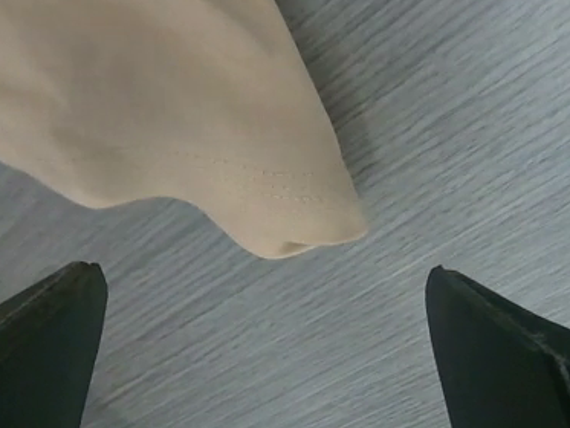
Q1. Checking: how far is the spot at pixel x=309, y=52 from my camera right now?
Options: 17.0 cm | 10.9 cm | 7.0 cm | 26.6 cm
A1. 17.0 cm

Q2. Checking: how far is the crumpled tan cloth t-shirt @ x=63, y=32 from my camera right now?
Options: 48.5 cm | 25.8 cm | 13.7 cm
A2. 13.7 cm

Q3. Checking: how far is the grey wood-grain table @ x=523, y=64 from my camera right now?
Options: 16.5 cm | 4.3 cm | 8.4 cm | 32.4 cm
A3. 16.5 cm

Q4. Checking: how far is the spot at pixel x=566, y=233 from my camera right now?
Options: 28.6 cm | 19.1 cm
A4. 19.1 cm

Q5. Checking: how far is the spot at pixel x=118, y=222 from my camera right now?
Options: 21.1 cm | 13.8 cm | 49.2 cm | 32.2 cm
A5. 21.1 cm

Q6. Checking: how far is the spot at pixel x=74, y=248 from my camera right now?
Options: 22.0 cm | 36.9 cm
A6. 22.0 cm

